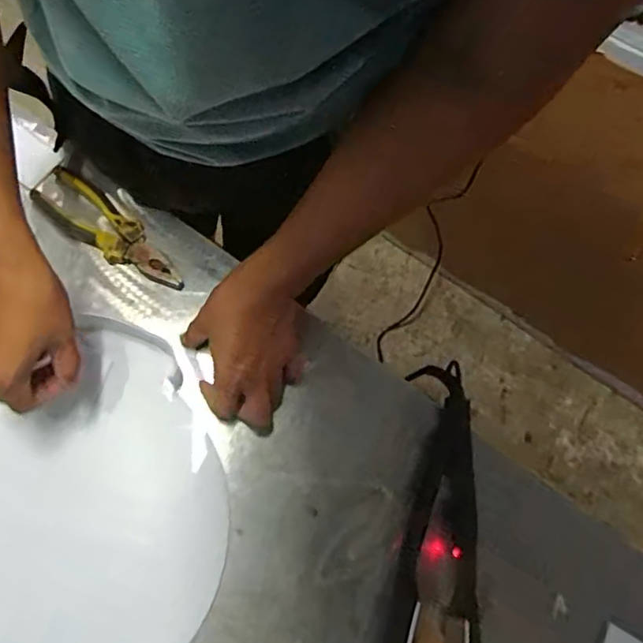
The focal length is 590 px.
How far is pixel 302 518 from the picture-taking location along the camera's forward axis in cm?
57.9

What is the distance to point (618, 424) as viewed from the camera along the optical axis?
149.7 centimetres

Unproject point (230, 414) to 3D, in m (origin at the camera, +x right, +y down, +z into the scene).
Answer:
(-0.088, 0.080, 0.560)

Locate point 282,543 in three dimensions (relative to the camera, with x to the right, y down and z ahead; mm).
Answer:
(-41, 188, 569)

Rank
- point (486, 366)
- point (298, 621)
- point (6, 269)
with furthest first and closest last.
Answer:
point (486, 366) > point (298, 621) > point (6, 269)

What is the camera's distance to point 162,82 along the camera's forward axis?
0.305m

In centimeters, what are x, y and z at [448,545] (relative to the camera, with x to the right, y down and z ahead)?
(9.7, 17.8, 57.0)

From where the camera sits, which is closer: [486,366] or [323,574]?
[323,574]

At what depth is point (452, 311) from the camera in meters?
1.483

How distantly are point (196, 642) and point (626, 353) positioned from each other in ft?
3.854

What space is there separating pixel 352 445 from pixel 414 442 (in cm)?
5.7

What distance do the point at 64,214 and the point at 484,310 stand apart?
1109mm

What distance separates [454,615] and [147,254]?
408mm

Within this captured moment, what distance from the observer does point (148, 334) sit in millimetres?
589

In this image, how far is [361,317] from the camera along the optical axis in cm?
146.0

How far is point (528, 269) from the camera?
1.595m

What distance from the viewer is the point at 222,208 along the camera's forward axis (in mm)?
779

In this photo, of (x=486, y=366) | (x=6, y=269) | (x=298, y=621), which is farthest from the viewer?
(x=486, y=366)

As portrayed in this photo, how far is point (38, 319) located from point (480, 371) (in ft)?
3.885

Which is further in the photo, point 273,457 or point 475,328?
point 475,328

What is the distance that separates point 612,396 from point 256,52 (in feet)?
4.560

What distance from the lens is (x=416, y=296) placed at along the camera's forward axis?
1454 millimetres

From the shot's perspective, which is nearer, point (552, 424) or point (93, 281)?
point (93, 281)
